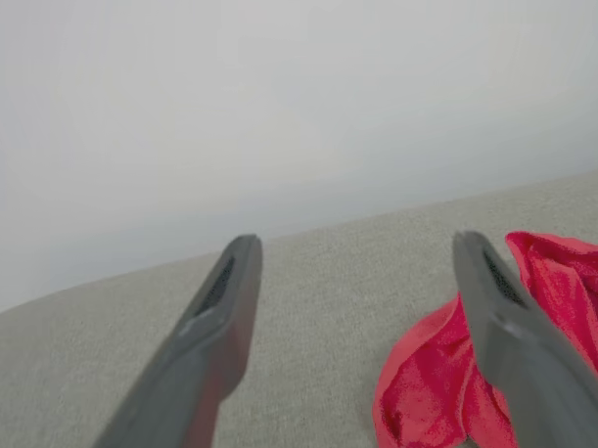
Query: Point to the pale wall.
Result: x=225, y=31
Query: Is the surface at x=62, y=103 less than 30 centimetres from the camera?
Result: no
